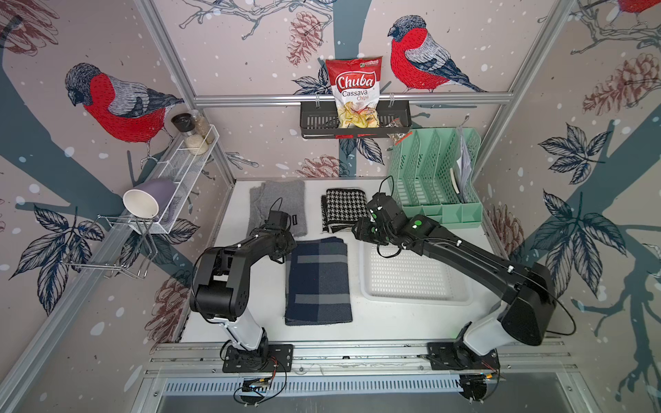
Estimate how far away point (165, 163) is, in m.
0.781
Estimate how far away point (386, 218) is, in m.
0.605
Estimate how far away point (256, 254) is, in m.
0.599
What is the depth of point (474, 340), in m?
0.617
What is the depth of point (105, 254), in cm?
57.6
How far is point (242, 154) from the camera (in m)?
1.185
